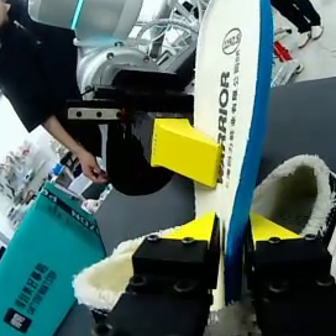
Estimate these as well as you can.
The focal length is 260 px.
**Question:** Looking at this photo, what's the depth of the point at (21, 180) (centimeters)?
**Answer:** 396.9

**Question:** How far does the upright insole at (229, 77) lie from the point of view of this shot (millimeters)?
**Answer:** 108

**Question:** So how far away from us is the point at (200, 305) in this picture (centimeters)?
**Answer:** 7.1

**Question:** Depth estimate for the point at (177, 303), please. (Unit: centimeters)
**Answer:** 7.3

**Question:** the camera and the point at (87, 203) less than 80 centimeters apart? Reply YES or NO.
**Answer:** NO

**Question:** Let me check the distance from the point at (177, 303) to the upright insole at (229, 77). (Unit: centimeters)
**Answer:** 9.2

